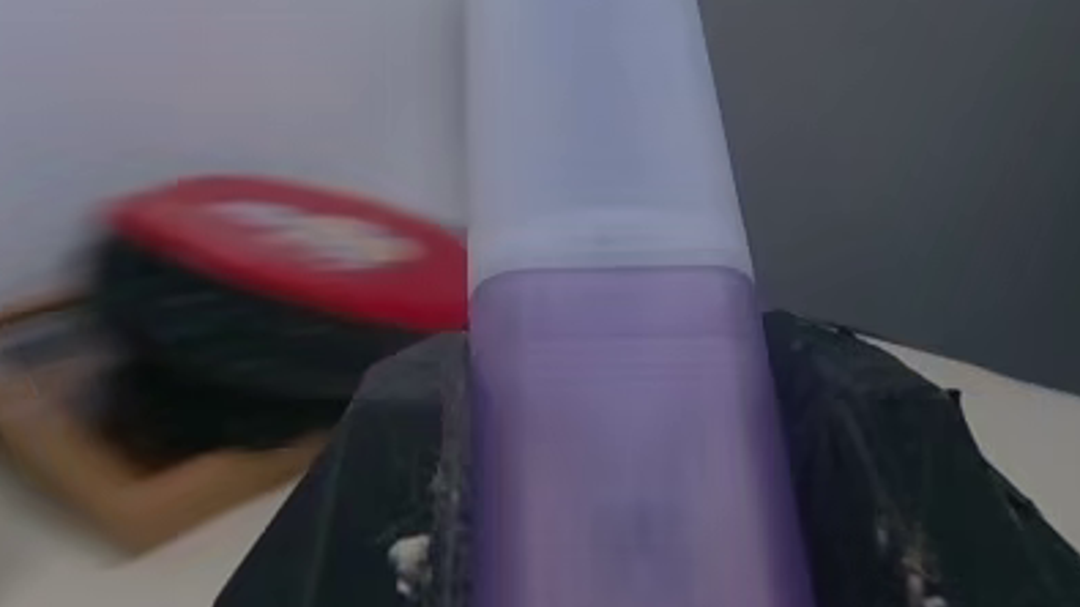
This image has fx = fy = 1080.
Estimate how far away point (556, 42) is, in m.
0.117
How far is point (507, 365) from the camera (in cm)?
9.3
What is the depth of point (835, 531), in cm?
7.8
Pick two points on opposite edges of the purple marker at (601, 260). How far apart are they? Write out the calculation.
Real size ~ 2.6 cm
Edge pixels: (468, 261), (747, 259)
Apparent size = sqrt((747 - 468)**2 + (261 - 259)**2) = 279 px
